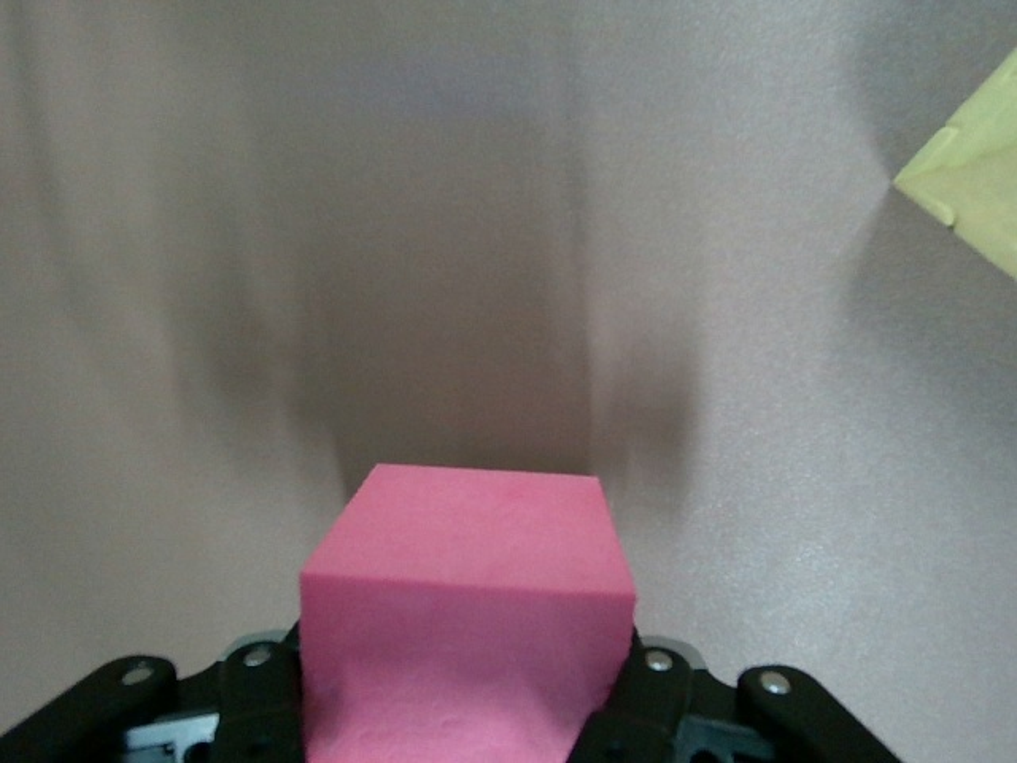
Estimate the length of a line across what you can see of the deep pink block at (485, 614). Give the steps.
Real span ≈ 5.9 cm
Opposite edges: (302, 614), (633, 614)
Span in the image = 633 - 302 = 331 px
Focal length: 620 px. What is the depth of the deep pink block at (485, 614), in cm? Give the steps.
Distance from the camera = focal length * real span / span in the image = 620 * 5.9 / 331 = 11.1 cm
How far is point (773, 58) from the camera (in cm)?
14.1
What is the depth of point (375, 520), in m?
0.13
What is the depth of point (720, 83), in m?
0.14
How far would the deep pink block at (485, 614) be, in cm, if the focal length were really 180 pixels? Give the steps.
Distance from the camera = focal length * real span / span in the image = 180 * 5.9 / 331 = 3.2 cm
